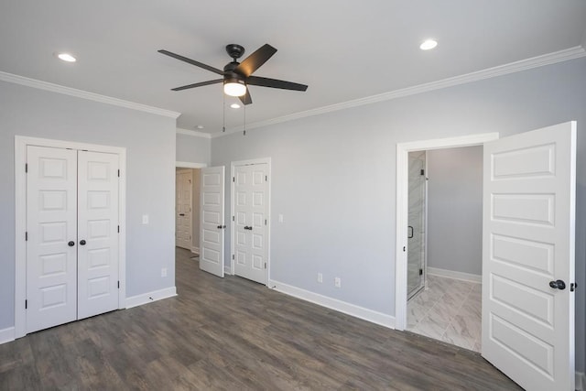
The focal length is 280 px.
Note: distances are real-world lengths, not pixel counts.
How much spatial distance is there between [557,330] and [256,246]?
3.96 m

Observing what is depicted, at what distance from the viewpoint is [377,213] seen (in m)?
3.52

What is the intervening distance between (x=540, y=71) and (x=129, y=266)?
5.25 metres

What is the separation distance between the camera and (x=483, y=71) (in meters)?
2.76

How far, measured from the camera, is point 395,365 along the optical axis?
2617mm

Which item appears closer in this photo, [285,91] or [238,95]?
[238,95]

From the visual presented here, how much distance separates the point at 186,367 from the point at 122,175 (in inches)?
104

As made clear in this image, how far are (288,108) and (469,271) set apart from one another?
177 inches

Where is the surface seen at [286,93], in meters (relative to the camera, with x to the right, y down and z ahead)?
(-0.09, -1.27, 3.48)

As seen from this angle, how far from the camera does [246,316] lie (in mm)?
3637

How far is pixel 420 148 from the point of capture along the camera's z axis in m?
3.21

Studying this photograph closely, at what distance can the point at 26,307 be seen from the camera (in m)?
3.11

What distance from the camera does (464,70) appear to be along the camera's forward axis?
9.03ft

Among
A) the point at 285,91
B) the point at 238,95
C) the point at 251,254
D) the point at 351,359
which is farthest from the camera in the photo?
the point at 251,254

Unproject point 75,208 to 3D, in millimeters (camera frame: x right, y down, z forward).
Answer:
(-2700, 159, 3443)

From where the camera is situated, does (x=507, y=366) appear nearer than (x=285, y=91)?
Yes

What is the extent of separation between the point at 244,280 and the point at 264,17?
4293 millimetres

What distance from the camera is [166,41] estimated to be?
2.28m

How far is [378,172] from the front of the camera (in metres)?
3.52

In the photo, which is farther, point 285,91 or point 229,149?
point 229,149

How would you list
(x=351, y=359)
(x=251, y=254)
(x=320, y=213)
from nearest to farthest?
(x=351, y=359) → (x=320, y=213) → (x=251, y=254)

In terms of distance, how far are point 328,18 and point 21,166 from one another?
3570mm

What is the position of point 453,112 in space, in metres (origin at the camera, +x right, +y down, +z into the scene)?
(1.74, -0.90, 3.00)
